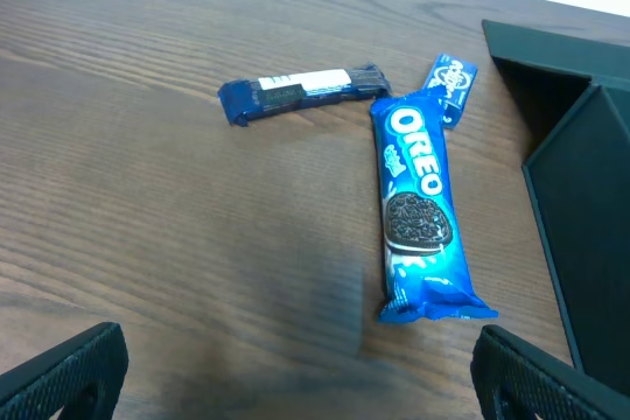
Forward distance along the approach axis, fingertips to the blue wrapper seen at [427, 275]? It's 8.7 cm.
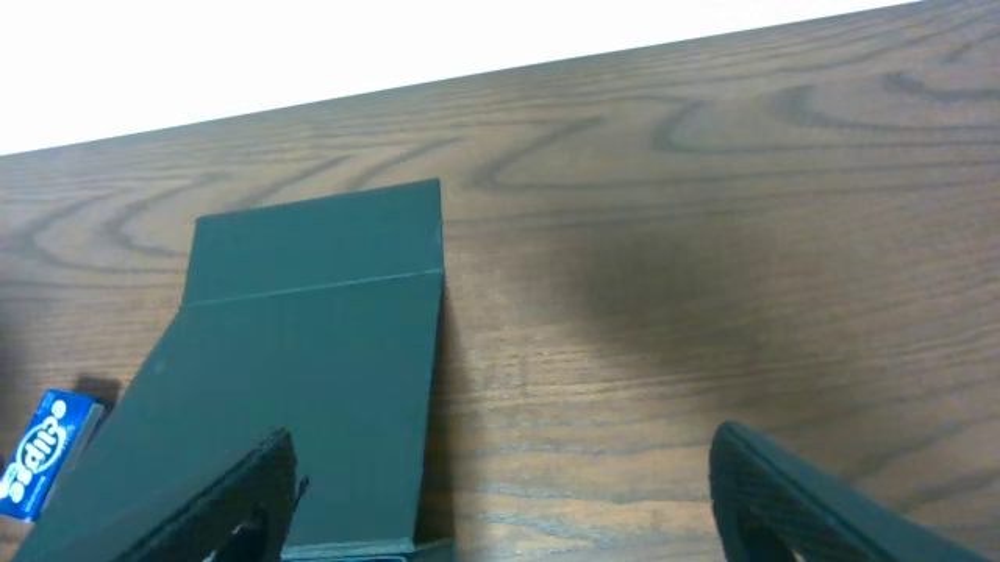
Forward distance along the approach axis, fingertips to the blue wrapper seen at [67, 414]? It's 19.0 cm.
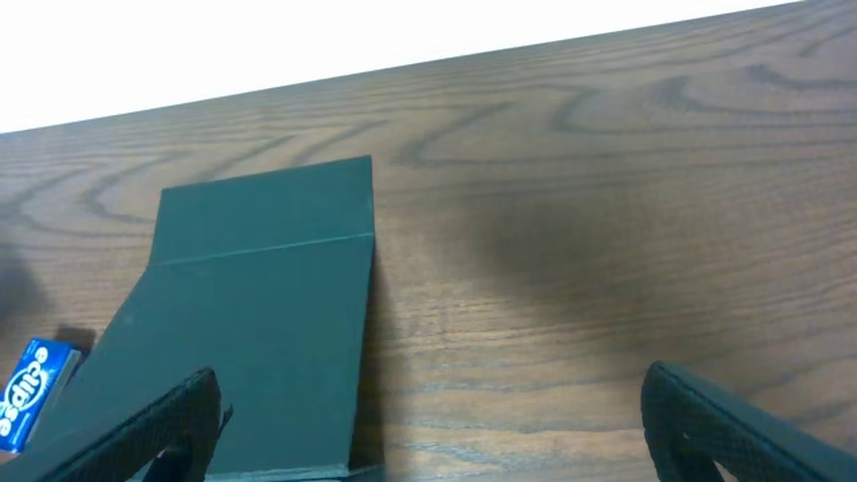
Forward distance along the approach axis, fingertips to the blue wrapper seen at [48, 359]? It's 18.6 cm.
